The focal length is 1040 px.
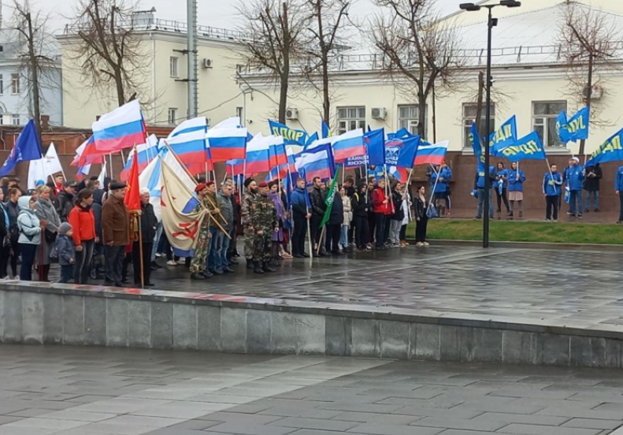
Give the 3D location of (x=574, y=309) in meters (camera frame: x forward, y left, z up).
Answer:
(13.42, -3.39, -1.18)

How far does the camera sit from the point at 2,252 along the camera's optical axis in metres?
17.7

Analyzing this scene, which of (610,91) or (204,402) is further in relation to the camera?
(610,91)

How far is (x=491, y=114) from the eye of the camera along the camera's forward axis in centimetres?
4737

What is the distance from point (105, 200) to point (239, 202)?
4.97 metres

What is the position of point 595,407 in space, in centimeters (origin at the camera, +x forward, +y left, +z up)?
(876, -239, -159)

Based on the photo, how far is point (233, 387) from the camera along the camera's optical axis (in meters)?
10.5

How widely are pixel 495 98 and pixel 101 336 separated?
35297mm

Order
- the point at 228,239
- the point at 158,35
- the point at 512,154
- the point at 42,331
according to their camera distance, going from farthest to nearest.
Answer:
the point at 158,35, the point at 512,154, the point at 228,239, the point at 42,331

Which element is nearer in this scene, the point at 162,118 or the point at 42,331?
the point at 42,331

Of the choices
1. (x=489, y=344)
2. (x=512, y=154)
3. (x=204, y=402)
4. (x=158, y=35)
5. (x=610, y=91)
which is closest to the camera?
(x=204, y=402)

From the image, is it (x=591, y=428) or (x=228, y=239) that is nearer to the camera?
(x=591, y=428)

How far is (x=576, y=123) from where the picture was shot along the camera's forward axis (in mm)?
30656

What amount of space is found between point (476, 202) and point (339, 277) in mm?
18825

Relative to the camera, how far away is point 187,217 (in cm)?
1870

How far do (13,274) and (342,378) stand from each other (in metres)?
8.84

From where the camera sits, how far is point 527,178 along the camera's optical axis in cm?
3573

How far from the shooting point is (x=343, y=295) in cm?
1542

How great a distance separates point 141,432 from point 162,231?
12763mm

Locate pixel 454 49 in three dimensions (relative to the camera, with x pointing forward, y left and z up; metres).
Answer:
(47.57, -6.51, 7.67)

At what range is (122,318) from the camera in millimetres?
14344

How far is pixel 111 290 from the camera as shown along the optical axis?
14.5 meters

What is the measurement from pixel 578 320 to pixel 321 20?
3052cm
